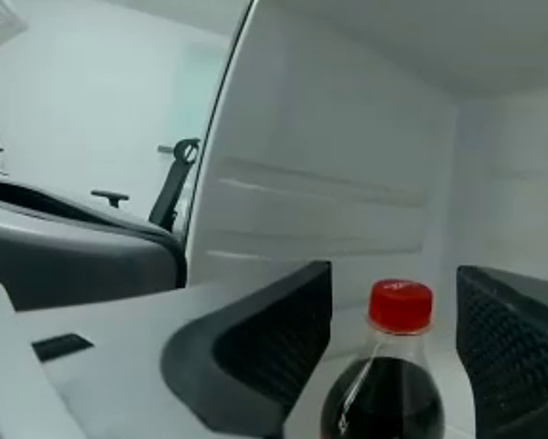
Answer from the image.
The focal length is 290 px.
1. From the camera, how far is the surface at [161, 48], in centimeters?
312.3 cm.
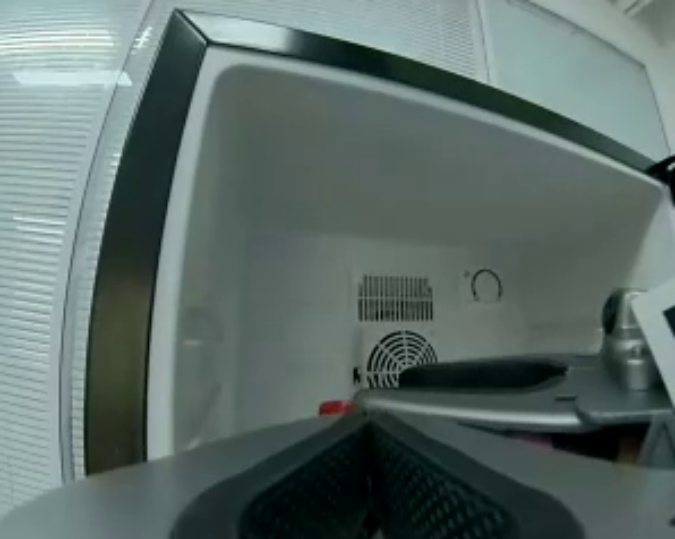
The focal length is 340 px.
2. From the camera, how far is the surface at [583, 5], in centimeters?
100.1 cm.
